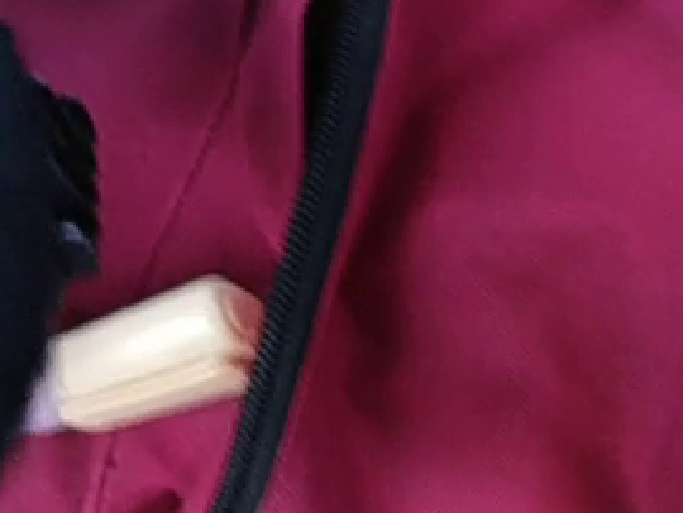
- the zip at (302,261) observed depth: 5.5 in
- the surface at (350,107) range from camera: 5.6 in
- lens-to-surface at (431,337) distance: 6.3 in
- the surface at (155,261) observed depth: 7.7 in
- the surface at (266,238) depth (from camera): 7.5 in
